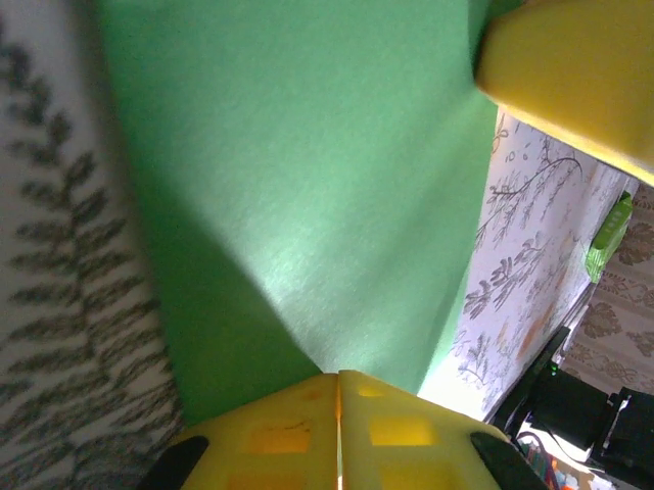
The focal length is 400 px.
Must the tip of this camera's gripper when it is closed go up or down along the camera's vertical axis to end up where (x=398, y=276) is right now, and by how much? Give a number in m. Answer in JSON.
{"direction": "up", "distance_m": 0.027}

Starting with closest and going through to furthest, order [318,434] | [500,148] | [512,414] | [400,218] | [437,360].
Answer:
[318,434]
[400,218]
[500,148]
[437,360]
[512,414]

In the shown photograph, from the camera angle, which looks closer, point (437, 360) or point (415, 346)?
point (415, 346)

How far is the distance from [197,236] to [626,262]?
712 mm

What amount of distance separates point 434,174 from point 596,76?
0.118 feet

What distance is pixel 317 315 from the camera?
0.081 metres

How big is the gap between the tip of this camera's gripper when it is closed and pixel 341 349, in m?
0.010

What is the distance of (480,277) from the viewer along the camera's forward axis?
155mm

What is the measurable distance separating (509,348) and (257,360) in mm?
238

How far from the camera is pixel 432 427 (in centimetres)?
6.6

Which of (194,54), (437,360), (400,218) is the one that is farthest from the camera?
(437,360)

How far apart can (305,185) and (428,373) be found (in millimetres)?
115

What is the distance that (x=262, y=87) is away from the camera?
0.052m

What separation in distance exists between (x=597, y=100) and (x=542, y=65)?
0.042 feet

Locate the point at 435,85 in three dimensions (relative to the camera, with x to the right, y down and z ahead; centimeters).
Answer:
(2.2, -3.3, 8.1)

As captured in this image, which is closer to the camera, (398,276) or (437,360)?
(398,276)

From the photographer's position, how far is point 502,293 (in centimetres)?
19.1

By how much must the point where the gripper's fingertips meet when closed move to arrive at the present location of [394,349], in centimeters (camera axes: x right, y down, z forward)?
(1.8, -0.3, 2.6)

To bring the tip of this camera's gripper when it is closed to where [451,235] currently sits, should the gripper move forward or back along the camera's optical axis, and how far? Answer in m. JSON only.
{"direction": "forward", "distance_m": 0.024}

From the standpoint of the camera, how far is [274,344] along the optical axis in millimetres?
74

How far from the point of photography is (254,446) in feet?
0.214

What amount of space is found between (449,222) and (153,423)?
8.7cm

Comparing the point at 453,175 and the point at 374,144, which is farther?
the point at 453,175

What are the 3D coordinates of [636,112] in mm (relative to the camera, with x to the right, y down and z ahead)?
(56, -24, 72)

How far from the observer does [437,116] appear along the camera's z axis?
86mm

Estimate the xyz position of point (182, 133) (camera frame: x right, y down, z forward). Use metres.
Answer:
(-0.017, -0.013, 0.046)

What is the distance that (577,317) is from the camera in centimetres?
56.6
